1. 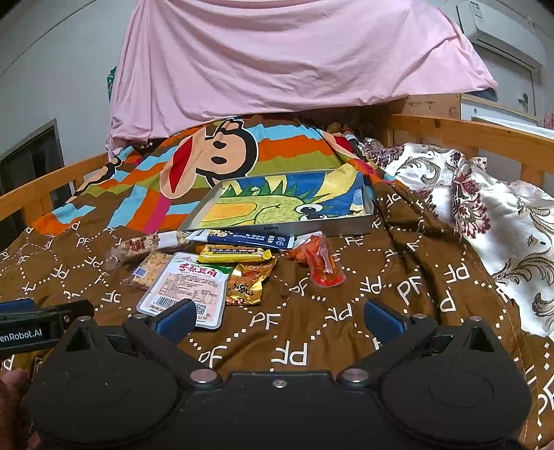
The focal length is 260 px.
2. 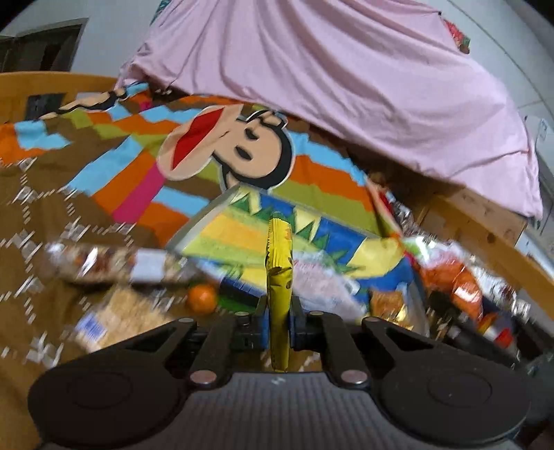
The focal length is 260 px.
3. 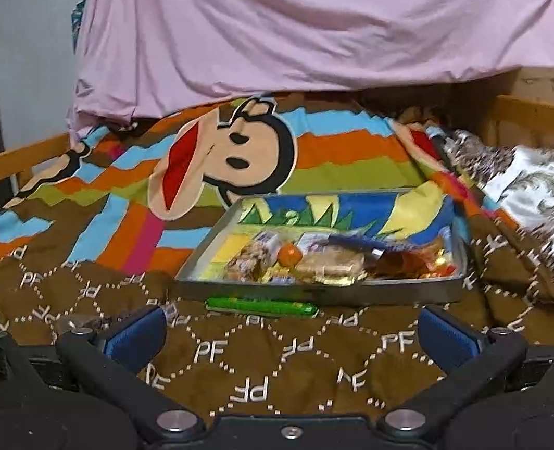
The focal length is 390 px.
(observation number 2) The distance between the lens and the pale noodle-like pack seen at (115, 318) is 16.7 centimetres.
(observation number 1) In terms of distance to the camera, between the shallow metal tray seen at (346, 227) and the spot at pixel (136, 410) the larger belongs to the shallow metal tray seen at (346, 227).
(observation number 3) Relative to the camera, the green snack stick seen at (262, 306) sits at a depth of 43.4 centimetres.
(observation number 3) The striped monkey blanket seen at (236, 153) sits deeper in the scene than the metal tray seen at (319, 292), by 35.2 centimetres.
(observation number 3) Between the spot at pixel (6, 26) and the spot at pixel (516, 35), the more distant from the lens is the spot at pixel (6, 26).
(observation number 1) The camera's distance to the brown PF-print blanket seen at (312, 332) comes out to 22.6 centimetres.
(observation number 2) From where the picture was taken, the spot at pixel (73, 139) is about 30.7 centimetres away.
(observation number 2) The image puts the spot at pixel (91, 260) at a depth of 17.4 centimetres.
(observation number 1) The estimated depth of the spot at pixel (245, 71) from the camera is 80.1 centimetres.
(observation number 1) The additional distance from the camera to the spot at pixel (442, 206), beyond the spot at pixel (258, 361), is 14.0 centimetres.
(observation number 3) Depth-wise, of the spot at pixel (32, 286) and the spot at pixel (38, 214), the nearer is the spot at pixel (32, 286).
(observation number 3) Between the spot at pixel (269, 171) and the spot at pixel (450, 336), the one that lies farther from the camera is the spot at pixel (269, 171).
